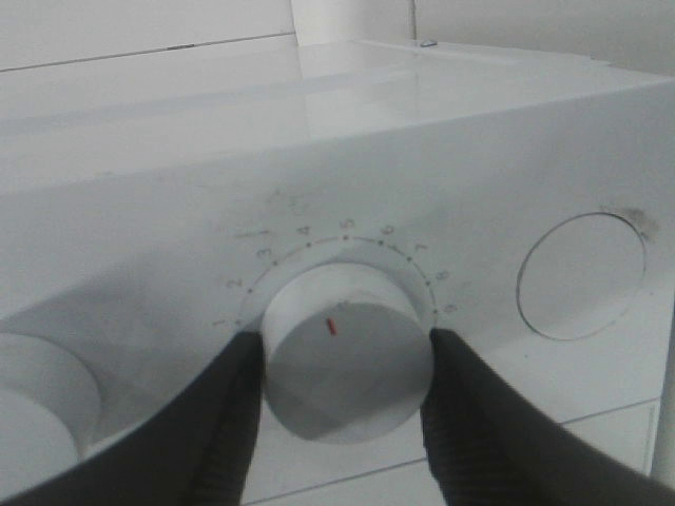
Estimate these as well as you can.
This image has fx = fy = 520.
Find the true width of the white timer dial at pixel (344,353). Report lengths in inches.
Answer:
Something like 1.3in.
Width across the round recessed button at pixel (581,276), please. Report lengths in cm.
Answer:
It measures about 3.6cm.
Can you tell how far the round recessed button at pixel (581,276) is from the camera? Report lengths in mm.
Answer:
Its depth is about 133mm.
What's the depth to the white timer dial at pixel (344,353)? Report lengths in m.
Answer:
Close to 0.106m.
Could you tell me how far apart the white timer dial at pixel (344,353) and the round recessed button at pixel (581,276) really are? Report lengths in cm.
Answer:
About 6.7cm apart.
